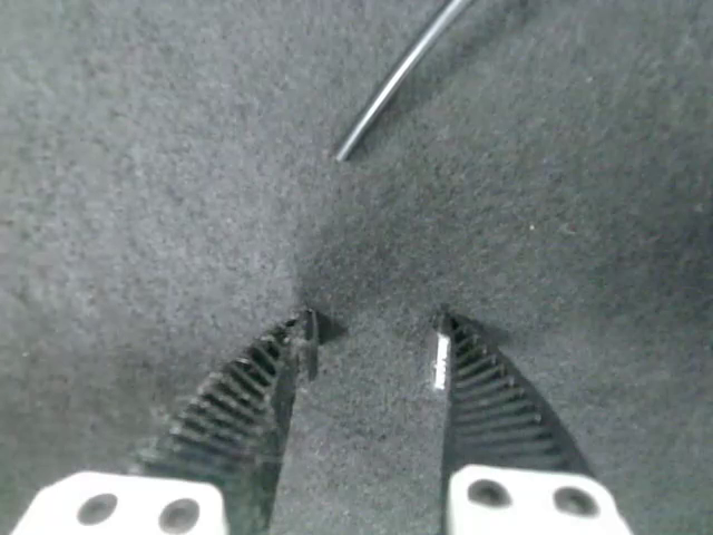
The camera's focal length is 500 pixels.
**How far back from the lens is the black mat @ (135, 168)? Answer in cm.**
It's roughly 10.8 cm from the lens.

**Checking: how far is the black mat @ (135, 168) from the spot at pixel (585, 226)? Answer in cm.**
Estimated: 9.8 cm.

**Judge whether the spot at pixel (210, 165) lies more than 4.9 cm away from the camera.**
Yes.

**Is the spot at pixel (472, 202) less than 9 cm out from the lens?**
No.

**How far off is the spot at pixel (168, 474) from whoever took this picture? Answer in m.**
The spot at pixel (168, 474) sits about 0.077 m away.

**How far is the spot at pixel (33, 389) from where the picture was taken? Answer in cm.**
Somewhere near 13.3 cm.

